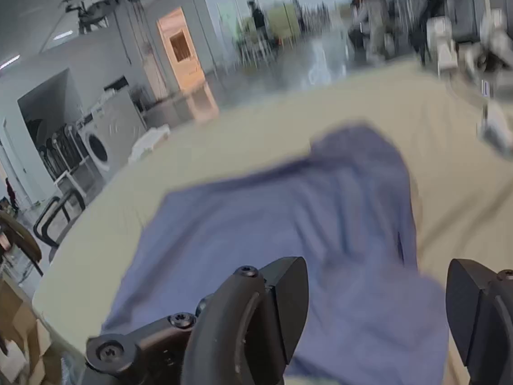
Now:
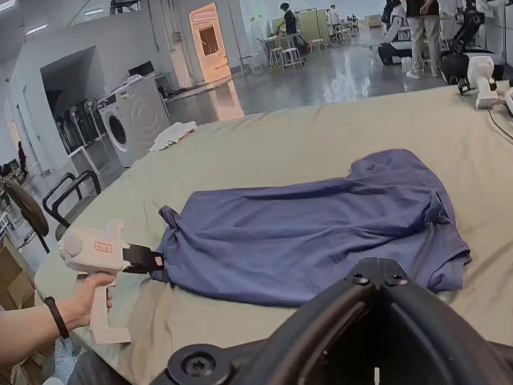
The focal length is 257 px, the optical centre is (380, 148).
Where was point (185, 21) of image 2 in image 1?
[154, 30]
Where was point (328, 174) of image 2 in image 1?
[289, 156]
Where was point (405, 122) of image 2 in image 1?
[365, 98]
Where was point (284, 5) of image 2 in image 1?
[250, 2]
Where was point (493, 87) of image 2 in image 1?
[453, 51]
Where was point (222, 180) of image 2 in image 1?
[193, 177]
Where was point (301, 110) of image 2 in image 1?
[267, 101]
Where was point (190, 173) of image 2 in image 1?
[165, 176]
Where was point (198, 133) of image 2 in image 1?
[171, 137]
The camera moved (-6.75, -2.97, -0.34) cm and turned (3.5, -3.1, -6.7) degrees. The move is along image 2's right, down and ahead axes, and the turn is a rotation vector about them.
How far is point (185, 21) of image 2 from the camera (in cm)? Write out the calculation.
Match in image 1: (154, 30)
Lens distortion: too large to triangulate
Depth: about 555.1 cm
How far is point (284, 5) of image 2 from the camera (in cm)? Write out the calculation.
Match in image 1: (250, 2)
Lens distortion: too large to triangulate
Depth: about 586.2 cm
